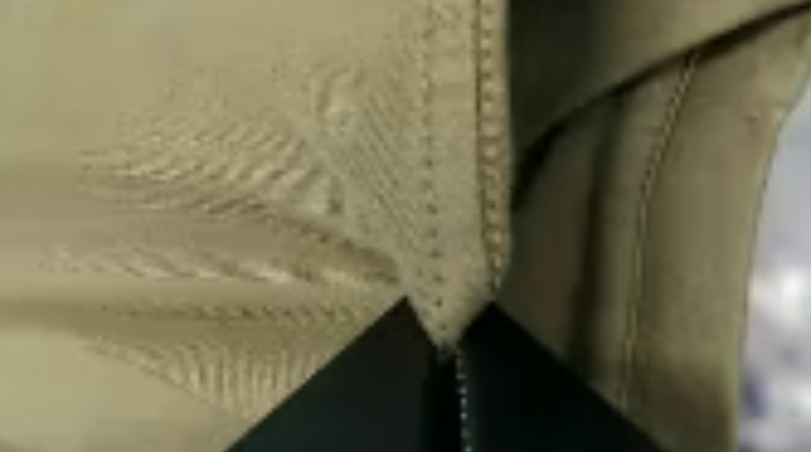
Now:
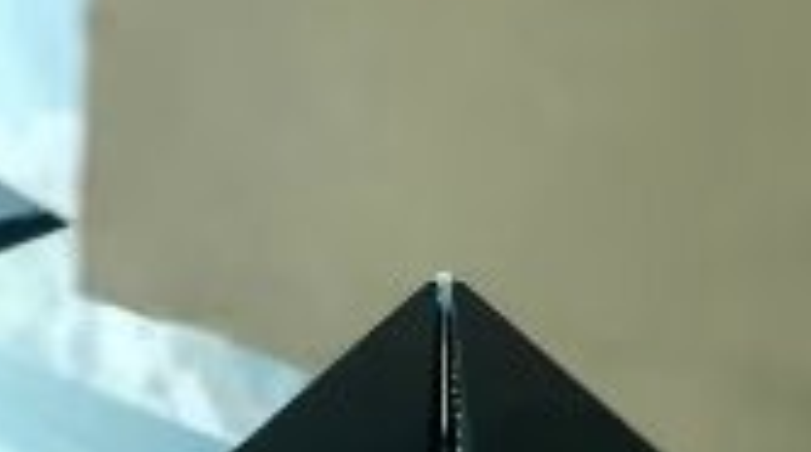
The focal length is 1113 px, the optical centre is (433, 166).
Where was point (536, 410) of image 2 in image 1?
on the gripper
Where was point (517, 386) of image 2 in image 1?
on the gripper
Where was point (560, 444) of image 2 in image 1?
on the gripper
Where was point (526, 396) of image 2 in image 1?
on the gripper
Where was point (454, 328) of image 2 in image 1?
on the gripper
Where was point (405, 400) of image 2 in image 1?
on the gripper
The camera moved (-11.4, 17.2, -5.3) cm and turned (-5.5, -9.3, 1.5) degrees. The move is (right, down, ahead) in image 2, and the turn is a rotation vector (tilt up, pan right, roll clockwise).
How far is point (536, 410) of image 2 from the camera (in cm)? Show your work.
Match in image 1: it moves with the camera, so can't triangulate
Estimated depth ≈ 12.4 cm
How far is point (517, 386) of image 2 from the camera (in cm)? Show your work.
Match in image 1: it moves with the camera, so can't triangulate
Estimated depth ≈ 13.0 cm
